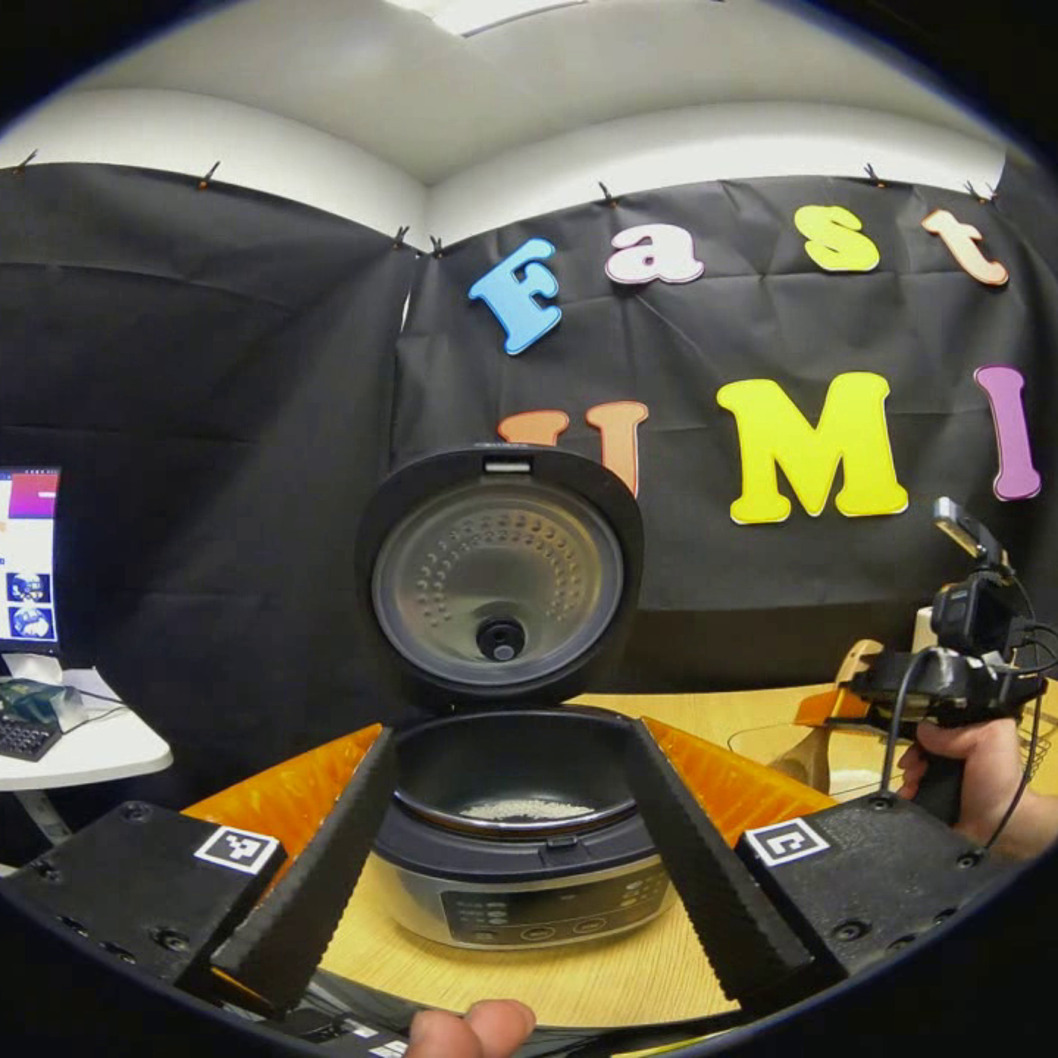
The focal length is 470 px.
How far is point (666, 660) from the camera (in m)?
0.788
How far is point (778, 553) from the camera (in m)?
0.709
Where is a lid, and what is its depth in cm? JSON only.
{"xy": [501, 523], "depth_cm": 31.5}
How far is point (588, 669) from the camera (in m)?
0.372
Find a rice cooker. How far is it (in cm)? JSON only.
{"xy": [515, 864], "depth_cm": 15.8}
